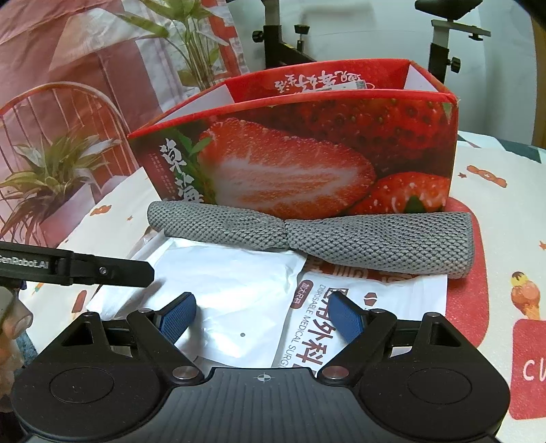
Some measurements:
Does pixel (109, 133) or pixel (287, 318) sit farther from the camera?
Answer:
pixel (109, 133)
Find the distance between pixel (275, 353) and the camera.
Answer:
5.4 inches
How far from pixel (275, 353) is pixel (63, 124)?
Answer:
20.9 inches
How far is pixel (361, 161) from where the picture was taken?
Answer:
6.3 inches
